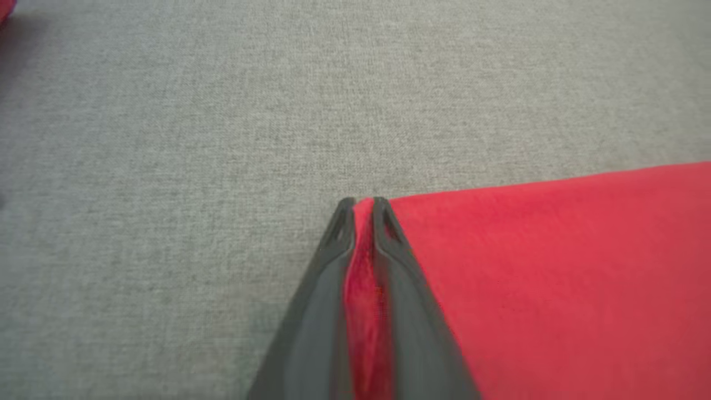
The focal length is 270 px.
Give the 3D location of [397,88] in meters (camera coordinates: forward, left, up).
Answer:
(0.128, -0.021, 0.049)

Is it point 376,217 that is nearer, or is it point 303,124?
point 376,217

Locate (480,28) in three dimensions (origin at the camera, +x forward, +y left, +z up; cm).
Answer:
(15.3, -7.2, 9.4)

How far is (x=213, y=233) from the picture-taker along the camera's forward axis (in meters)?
0.096

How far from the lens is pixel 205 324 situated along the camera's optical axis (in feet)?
0.279

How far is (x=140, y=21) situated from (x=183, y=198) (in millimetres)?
115

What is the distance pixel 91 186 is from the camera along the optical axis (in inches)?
3.96

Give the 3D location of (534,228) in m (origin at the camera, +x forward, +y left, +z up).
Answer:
(0.101, -0.068, -0.014)

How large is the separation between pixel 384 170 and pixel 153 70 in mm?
120

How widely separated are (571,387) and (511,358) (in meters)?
0.021

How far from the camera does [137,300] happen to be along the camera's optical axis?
0.283 feet

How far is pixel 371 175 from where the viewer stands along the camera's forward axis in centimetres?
10.8

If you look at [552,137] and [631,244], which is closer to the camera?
[631,244]

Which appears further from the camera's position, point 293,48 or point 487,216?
point 293,48

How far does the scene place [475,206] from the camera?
0.104 metres

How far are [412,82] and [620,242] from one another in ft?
0.357

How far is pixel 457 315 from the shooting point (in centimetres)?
8.7

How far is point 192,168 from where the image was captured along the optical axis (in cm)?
10.5

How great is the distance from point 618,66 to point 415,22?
0.120m

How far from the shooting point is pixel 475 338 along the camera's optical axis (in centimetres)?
8.5

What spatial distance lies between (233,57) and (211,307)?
113 millimetres
